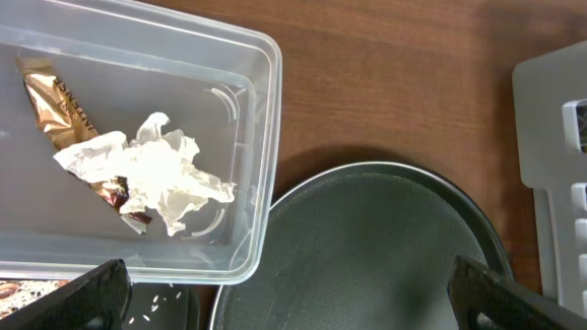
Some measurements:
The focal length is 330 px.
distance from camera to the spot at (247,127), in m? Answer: 0.342 m
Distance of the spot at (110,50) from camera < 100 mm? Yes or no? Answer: No
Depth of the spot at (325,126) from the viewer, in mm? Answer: 373 mm
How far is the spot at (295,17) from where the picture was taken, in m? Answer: 0.377 m
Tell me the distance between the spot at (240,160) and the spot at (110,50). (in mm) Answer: 161 mm
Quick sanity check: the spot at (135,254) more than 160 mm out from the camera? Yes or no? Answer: Yes
